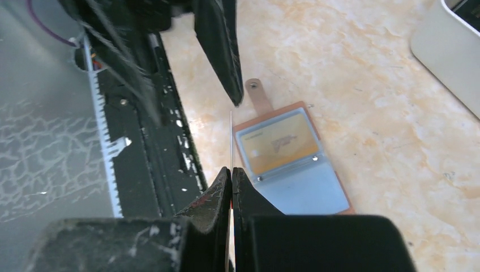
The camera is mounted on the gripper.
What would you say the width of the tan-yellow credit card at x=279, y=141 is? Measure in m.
0.062
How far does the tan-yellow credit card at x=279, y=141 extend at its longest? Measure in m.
0.093
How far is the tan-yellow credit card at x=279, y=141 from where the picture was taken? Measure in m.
0.310
